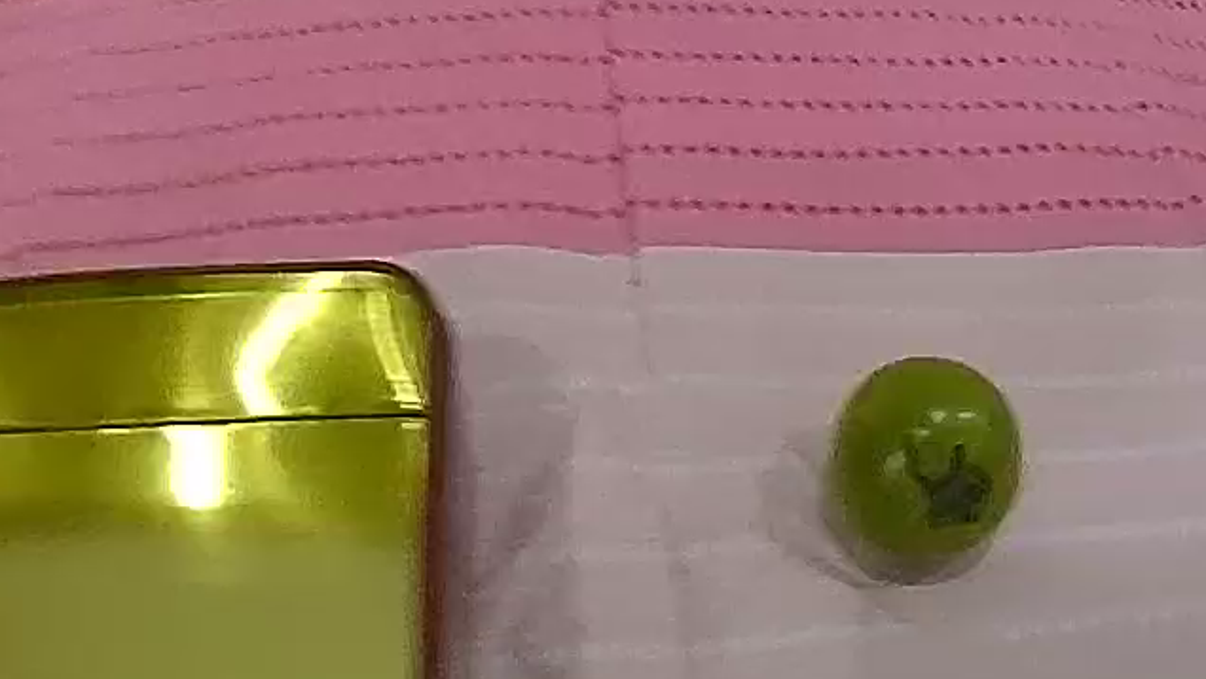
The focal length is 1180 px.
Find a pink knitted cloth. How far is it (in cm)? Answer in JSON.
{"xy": [852, 88], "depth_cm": 30.8}
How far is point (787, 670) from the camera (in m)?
0.212
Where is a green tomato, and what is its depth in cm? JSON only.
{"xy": [922, 467], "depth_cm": 20.3}
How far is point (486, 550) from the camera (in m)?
0.225
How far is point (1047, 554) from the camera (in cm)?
22.6
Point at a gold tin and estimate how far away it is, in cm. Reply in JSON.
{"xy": [55, 372], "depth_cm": 21.9}
